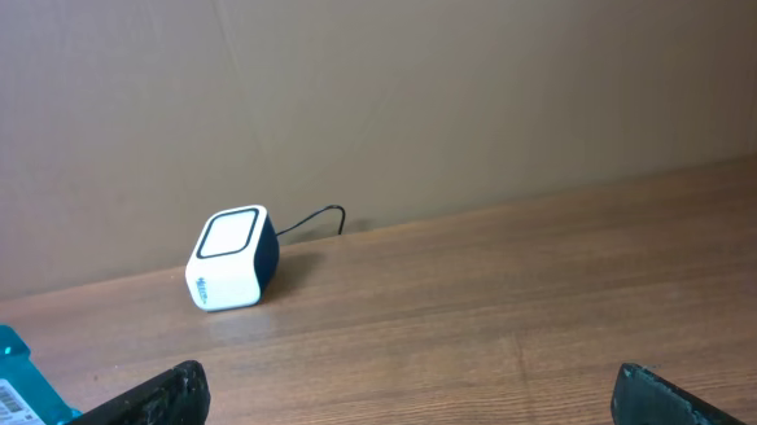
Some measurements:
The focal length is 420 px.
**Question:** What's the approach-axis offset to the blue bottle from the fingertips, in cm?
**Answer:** Roughly 15.9 centimetres ahead of the tips.

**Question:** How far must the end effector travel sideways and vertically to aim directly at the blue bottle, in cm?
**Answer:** You'd go 28.9 centimetres to the left and 19.0 centimetres down.

